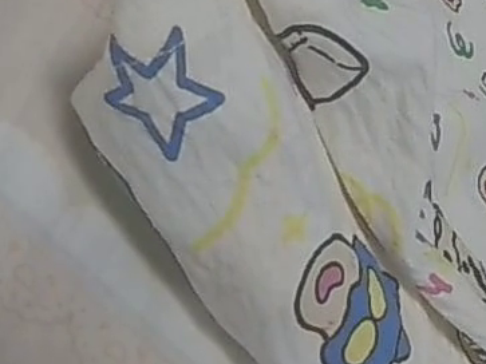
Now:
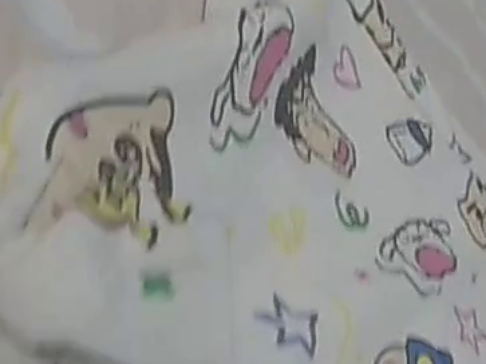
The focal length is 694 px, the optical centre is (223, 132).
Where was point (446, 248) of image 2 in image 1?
out of view
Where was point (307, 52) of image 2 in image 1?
out of view
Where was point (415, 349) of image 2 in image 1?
out of view
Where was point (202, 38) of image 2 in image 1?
out of view
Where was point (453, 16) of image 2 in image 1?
out of view
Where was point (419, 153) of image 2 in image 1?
out of view
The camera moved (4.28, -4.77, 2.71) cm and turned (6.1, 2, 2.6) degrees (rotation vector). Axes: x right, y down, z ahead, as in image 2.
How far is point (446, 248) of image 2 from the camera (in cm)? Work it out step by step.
Match in image 1: out of view, so can't triangulate
Depth ≈ 33.4 cm
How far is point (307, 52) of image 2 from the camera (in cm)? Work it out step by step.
Match in image 1: out of view, so can't triangulate
Depth ≈ 28.8 cm
